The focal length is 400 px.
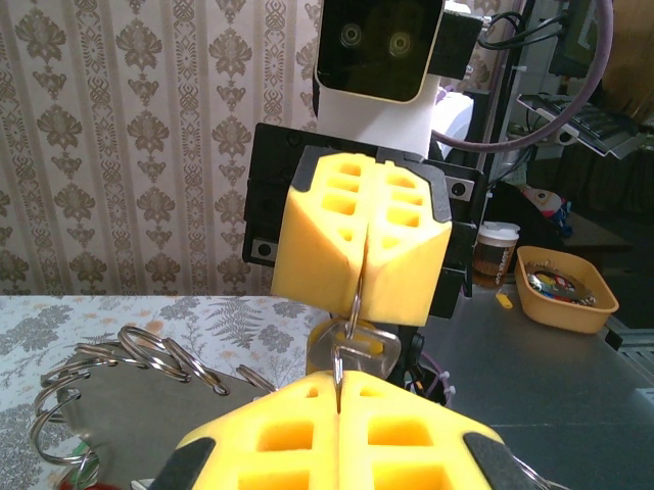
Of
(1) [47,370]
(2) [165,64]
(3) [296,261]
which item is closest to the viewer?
(3) [296,261]

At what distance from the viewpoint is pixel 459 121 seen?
1.527 feet

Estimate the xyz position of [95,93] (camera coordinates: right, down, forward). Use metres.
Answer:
(-0.385, -0.250, 0.646)

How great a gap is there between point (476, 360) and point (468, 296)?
0.666 ft

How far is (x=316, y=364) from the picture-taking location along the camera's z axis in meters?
0.108

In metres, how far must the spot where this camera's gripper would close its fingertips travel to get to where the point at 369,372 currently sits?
0.011

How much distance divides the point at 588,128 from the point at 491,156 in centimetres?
16.0

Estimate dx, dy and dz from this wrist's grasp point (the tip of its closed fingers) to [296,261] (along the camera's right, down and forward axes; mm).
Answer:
(-11, -30, 19)

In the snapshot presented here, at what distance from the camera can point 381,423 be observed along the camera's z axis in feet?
0.236

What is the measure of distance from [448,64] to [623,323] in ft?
2.807

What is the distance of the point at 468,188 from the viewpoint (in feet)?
0.571

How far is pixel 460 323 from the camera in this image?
0.754m

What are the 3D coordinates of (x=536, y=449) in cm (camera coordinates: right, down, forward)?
(27.1, 26.8, 51.6)

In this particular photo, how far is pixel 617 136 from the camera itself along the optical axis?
70.6cm

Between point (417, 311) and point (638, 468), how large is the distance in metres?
0.598

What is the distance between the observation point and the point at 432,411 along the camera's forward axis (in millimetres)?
71

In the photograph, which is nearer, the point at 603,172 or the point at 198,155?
the point at 198,155

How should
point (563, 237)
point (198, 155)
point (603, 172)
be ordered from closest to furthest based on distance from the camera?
point (198, 155)
point (563, 237)
point (603, 172)

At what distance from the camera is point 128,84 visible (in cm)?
64.7

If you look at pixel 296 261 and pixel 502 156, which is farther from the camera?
pixel 502 156

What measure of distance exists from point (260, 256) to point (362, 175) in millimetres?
78

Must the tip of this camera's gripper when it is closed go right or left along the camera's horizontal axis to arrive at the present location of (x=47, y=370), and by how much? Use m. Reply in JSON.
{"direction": "left", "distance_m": 0.407}

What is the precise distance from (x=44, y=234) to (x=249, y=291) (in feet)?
1.309

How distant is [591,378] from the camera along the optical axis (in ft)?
2.116

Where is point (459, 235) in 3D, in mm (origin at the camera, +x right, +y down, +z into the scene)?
(56, -4, 172)

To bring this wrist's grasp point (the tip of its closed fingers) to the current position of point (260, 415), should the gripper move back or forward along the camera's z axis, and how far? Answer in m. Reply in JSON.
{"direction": "back", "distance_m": 0.022}
